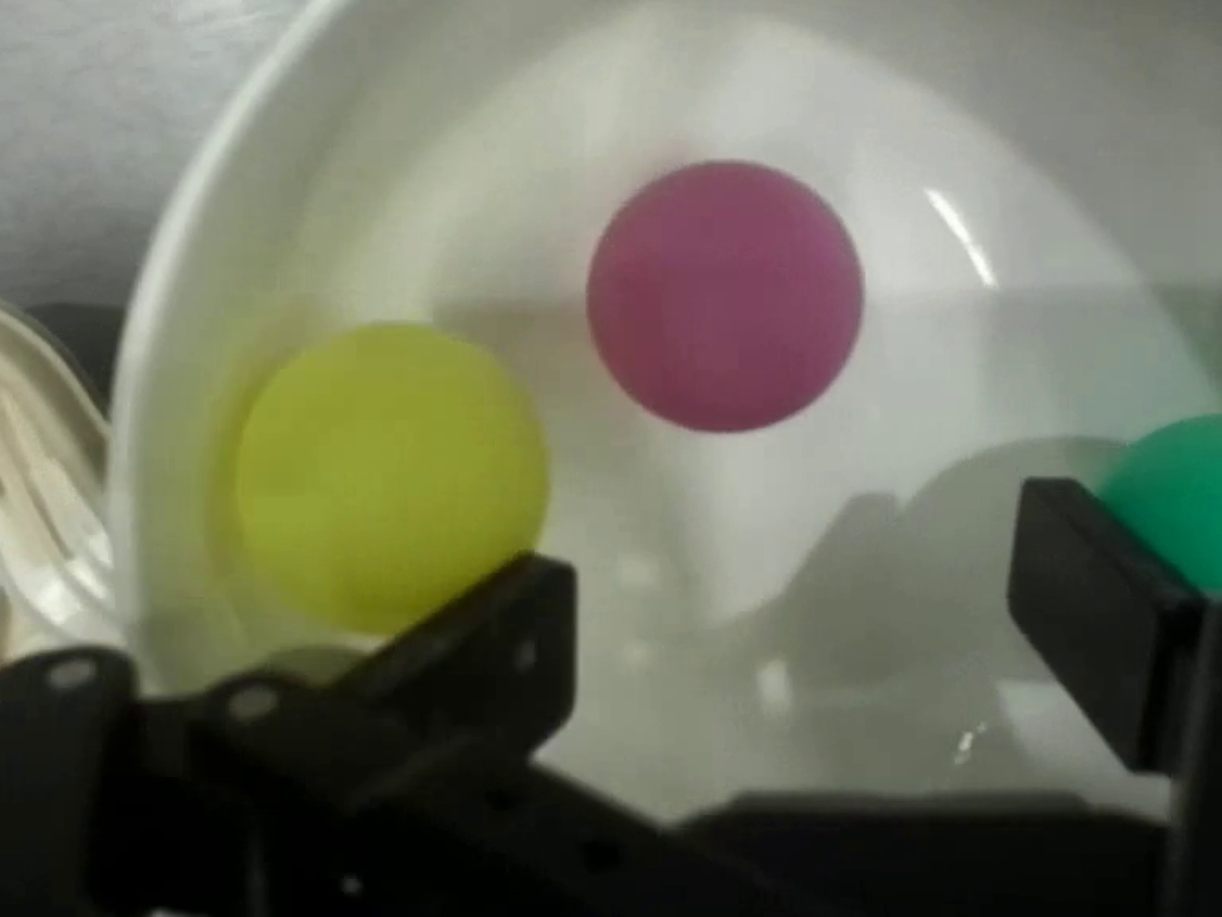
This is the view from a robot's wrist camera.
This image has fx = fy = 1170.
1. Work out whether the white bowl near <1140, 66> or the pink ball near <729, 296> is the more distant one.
The pink ball.
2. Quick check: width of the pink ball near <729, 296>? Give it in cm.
4.3 centimeters.
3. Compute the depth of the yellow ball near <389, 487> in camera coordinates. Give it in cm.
14.1 centimeters.
